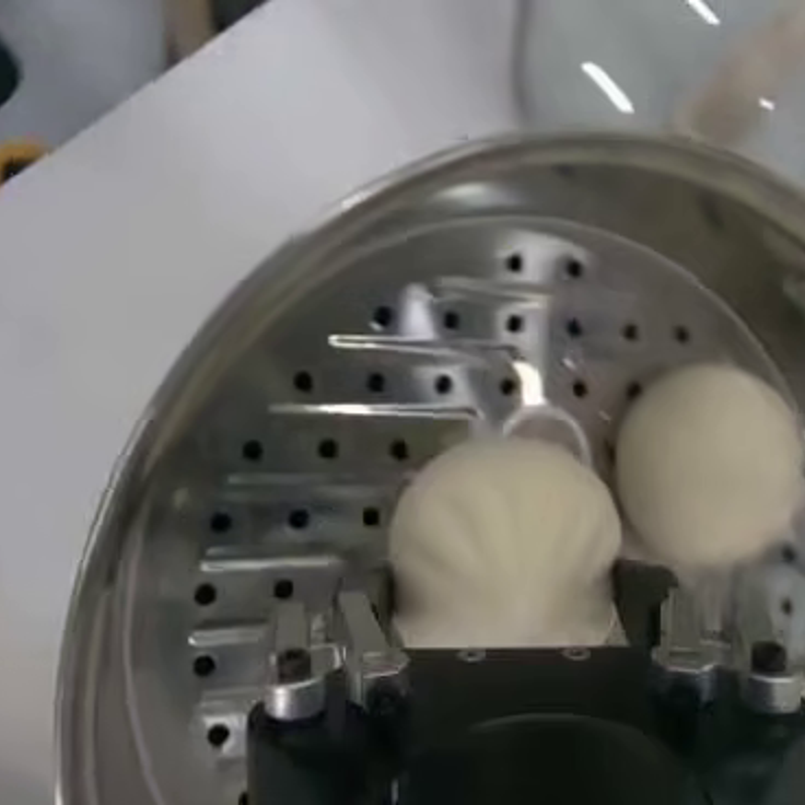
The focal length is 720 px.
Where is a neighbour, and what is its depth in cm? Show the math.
Pixel: (709, 462)
Edges: (685, 366), (735, 563)
Apparent size = √((735 - 685)² + (563 - 366)²) = 203 px
Actual size ≈ 7.6 cm
Distance = focal length · actual size / apparent size = 720 · 7.6 / 203 = 27.0 cm
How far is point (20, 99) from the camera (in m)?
0.790
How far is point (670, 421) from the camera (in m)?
0.265
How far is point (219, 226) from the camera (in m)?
0.375
